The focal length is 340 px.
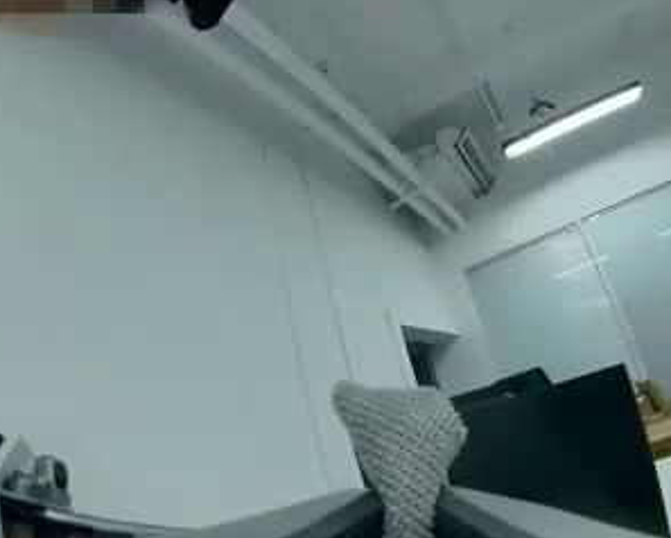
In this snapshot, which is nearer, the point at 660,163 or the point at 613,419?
the point at 613,419

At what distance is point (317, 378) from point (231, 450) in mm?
539

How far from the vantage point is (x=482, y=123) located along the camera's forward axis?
3163mm

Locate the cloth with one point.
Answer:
(405, 428)

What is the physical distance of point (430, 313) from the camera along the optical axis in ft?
9.26

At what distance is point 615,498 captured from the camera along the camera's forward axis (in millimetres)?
340

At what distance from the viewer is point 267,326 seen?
1.43m

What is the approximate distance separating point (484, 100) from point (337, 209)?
5.304 feet

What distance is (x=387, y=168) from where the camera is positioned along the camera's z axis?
292.6 centimetres

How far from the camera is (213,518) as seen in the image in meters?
0.86

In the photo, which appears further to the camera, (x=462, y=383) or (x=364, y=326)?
(x=462, y=383)

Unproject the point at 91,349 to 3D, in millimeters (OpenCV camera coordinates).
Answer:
(-691, 198, 880)

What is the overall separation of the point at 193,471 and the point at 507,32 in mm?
3319

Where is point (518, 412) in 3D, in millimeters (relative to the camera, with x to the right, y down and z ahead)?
(313, 246, 501)

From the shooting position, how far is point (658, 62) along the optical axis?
2315 millimetres

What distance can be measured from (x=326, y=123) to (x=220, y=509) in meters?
1.95

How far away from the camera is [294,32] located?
2225 mm

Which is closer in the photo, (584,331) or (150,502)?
(150,502)
